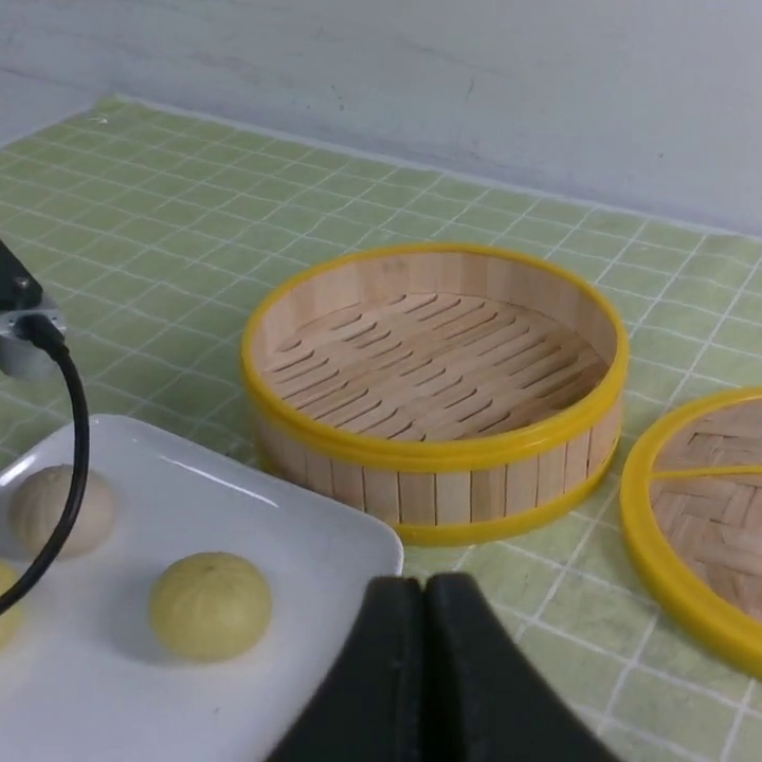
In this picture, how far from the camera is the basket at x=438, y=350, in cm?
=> 61.3
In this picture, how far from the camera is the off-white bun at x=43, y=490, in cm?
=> 48.6
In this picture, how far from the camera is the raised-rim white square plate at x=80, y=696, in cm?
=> 43.2
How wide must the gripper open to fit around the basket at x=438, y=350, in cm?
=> 20.1
